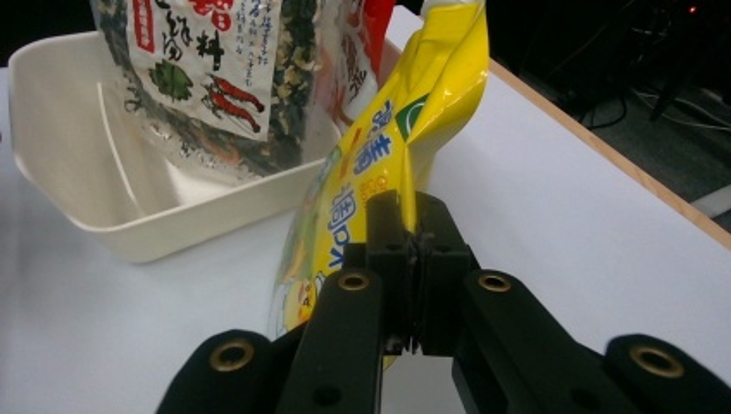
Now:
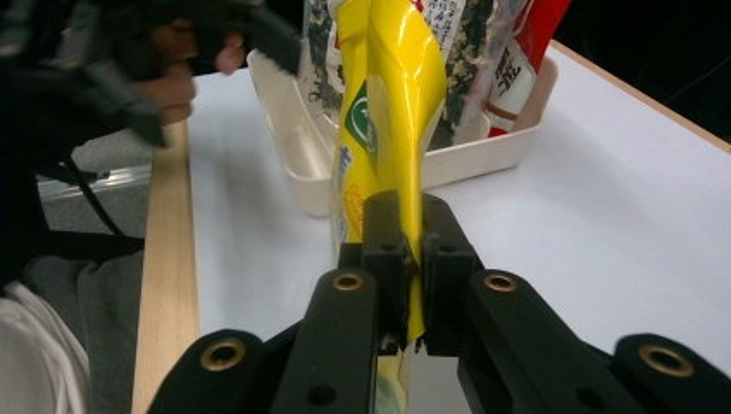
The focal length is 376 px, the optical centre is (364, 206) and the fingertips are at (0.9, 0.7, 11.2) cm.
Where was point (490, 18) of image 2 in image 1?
[316, 14]
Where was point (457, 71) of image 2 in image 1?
[289, 79]
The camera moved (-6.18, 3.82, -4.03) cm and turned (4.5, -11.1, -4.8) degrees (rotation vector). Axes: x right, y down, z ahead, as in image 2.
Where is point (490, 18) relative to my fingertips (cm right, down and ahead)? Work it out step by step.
In image 1: (316, 14)
Lens distortion: small
Without the rotation = (316, 14) rotated by (-4.5, 11.1, 4.8) degrees = (404, 50)
Disparity in x = 404 - 490 = -86 px
Pixels from centre = 404 - 364 = 40 px
Depth = (focal length * move right - pixels from centre * move ahead) / disparity = (376 * (-6.18) - 40 * (-4.03)) / (-86) = (-2323.68 - (-161.2)) / (-86) = -2162.48 / (-86) = 25.1 cm
Right of the camera ~ 8.5 cm
Down from the camera ~ -12.7 cm
From the fingertips = (right, down, depth) - fingertips = (8.5, -12.7, 25.1) - (0.9, 0.7, 11.2) = (7.6, -13.4, 13.9) cm
Between the fingers? no
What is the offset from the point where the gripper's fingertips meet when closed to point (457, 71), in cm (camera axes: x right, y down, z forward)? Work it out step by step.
In image 1: (289, 79)
Lens distortion: small
Without the rotation = (289, 79) rotated by (-4.5, 11.1, 4.8) degrees = (373, 110)
Disparity in x = 373 - 457 = -84 px
Pixels from centre = 373 - 364 = 9 px
Depth = (focal length * move right - pixels from centre * move ahead) / disparity = (376 * (-6.18) - 9 * (-4.03)) / (-84) = (-2323.68 - (-36.27)) / (-84) = -2287.41 / (-84) = 27.2 cm
Right of the camera = (x - centre x) * depth / focal length = (457 - 364) * 27.2 / 376 = 6.7 cm
Down from the camera = (y - centre y) * depth / focal length = (71 - 206) * 27.2 / 376 = -9.8 cm
From the fingertips = (right, down, depth) - fingertips = (6.7, -9.8, 27.2) - (0.9, 0.7, 11.2) = (5.8, -10.5, 16.0) cm
Between the fingers? no
